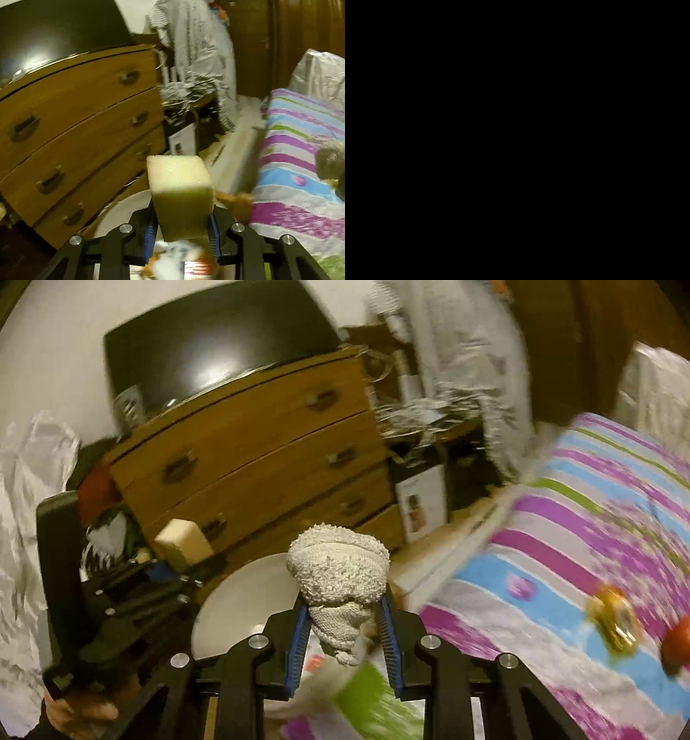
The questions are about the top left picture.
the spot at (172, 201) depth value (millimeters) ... 79
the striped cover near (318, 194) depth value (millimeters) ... 270
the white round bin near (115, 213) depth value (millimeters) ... 281
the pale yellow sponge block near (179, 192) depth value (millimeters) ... 78
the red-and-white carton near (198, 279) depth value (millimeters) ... 247
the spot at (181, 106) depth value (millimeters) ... 1029
